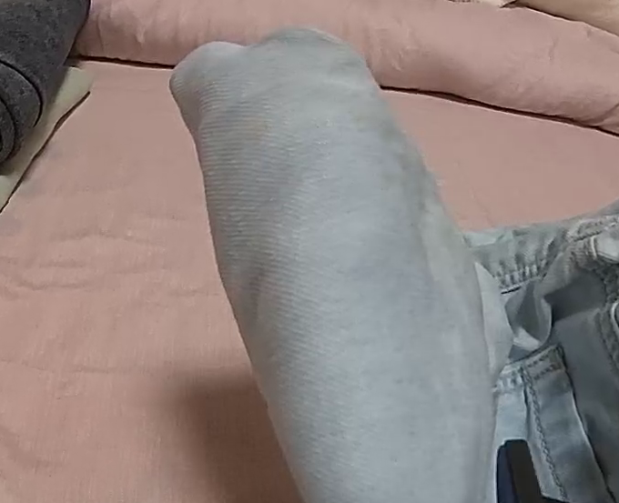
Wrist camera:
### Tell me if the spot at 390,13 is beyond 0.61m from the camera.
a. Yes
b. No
b.

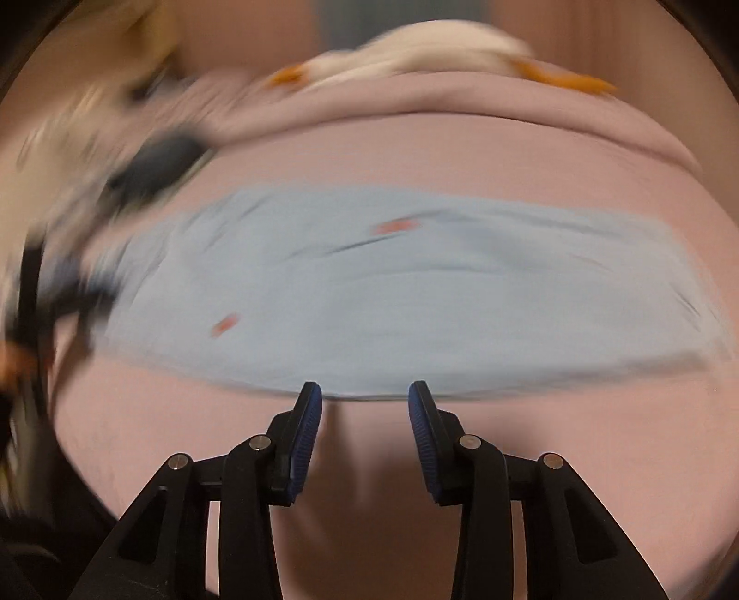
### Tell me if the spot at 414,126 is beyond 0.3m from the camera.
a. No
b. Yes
b.

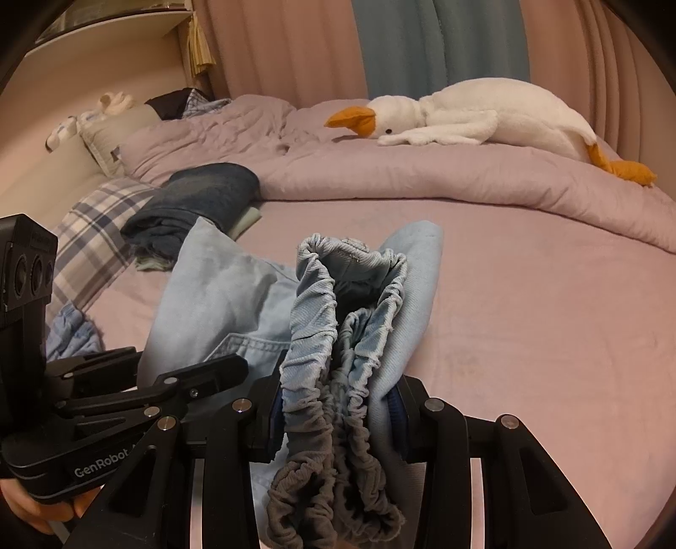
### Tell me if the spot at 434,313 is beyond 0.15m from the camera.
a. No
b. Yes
b.

